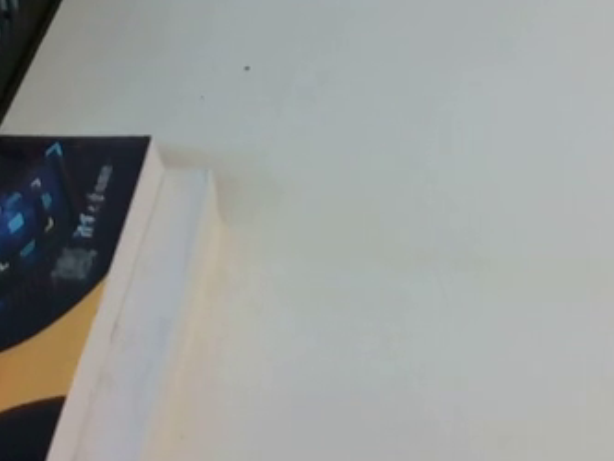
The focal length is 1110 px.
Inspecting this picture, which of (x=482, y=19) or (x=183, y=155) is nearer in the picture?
(x=183, y=155)

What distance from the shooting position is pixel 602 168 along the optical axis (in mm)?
452

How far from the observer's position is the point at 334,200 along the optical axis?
458 mm

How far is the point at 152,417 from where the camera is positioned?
368 millimetres

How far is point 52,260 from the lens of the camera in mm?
393

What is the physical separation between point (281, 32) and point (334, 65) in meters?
0.037

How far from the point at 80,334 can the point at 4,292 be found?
3.6 cm

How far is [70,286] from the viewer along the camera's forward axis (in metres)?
0.384

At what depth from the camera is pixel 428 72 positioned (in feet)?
1.645

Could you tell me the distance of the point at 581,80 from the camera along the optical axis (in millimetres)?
487

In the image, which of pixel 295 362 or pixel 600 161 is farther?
pixel 600 161

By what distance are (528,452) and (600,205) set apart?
11.4 cm

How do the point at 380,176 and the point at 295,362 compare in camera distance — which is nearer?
the point at 295,362

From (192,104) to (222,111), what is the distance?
0.052 feet

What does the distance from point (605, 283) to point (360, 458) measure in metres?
0.113

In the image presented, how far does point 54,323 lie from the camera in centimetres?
37.4

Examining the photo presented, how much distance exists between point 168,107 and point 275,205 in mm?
83

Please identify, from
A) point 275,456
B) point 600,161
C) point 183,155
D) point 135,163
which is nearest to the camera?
point 275,456

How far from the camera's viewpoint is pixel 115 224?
0.402 meters

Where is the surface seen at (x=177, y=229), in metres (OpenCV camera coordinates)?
(-0.049, 0.000, 0.420)

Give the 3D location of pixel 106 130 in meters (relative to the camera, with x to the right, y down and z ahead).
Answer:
(-0.091, -0.045, 0.503)

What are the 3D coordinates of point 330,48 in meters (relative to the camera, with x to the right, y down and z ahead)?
(0.011, -0.084, 0.521)

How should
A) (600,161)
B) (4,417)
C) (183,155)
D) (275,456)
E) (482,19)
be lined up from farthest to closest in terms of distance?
(482,19) > (183,155) > (600,161) > (275,456) > (4,417)
